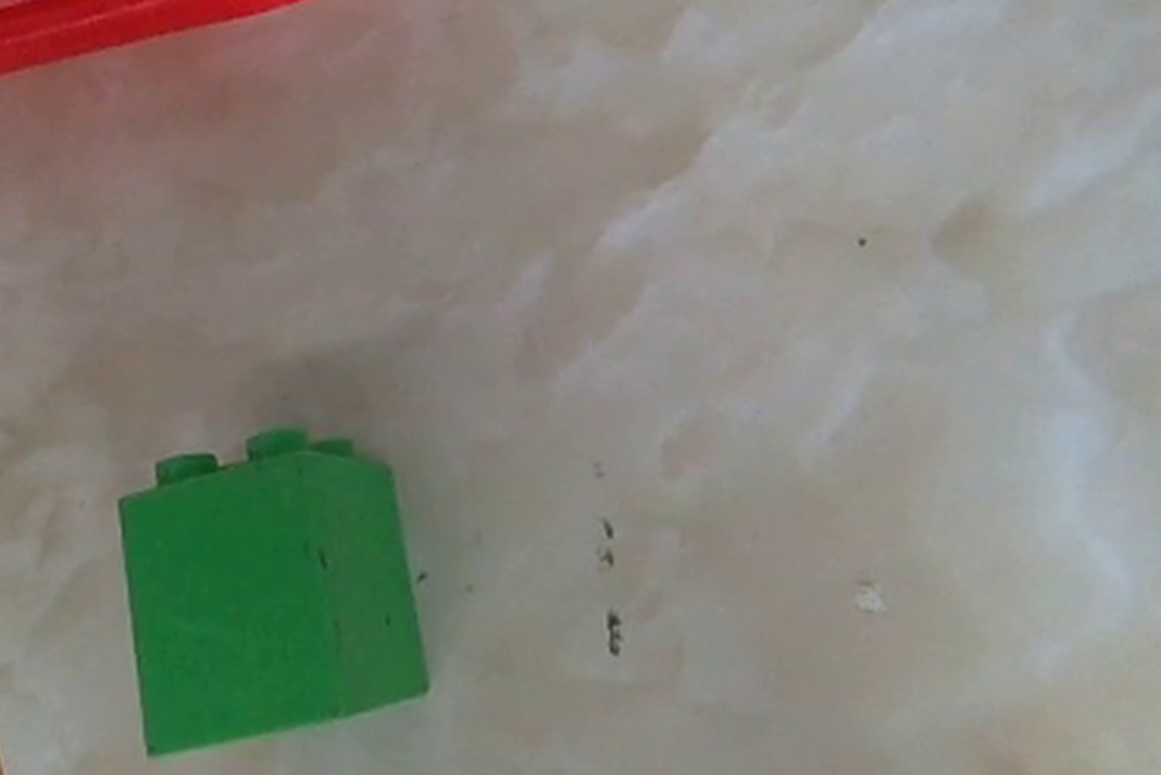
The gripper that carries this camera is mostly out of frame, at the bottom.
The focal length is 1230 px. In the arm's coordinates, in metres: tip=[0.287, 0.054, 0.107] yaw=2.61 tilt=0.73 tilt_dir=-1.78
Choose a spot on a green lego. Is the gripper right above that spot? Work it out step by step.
Green lego: pixel (266, 564)
Spot straight below the gripper: (776, 665)
Gap right in the picture ~ -0.068 m
Gap up in the picture ~ 0.015 m
Picture right, in the arm's axes = (cos(yaw), sin(yaw)) = (cos(2.61), sin(2.61)) = (-0.862, 0.507)
Picture up, in the arm's axes = (-sin(yaw), cos(yaw)) = (-0.507, -0.862)
Move = gap right * picture right + gap up * picture up = -0.068 * (-0.862, 0.507) + 0.015 * (-0.507, -0.862) = (0.051, -0.047) m
New position = tip + move = (0.287, 0.054) + (0.051, -0.047) = (0.338, 0.007) m
Distance to move = sqrt(0.051**2 + (-0.047)**2) = 0.069 m
Lined up (within 0.02 m)? 0.069 >= 0.02, so no
